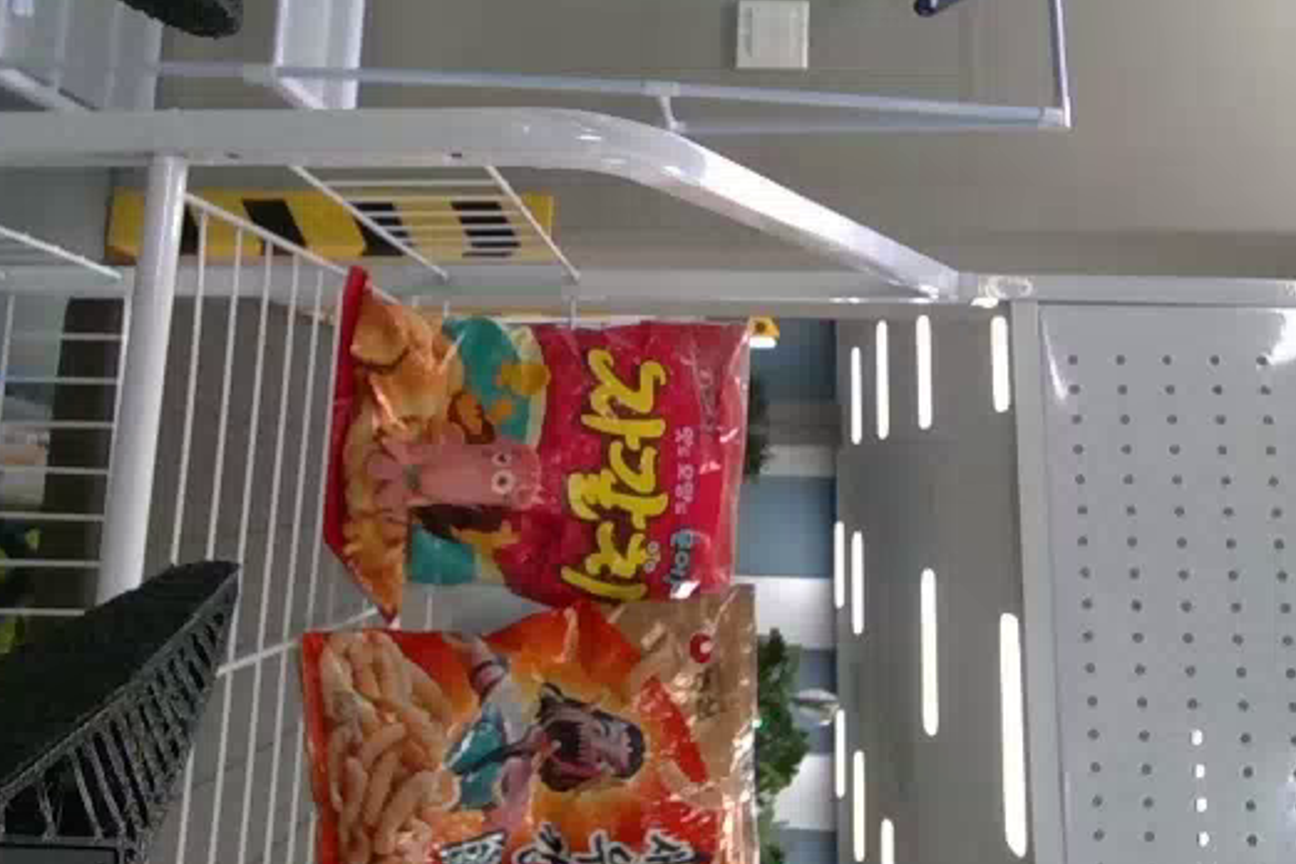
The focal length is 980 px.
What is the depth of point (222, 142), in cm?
31.8
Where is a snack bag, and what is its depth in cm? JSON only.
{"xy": [554, 758], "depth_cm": 46.3}
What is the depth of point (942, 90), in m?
1.595
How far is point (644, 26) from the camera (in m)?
1.683
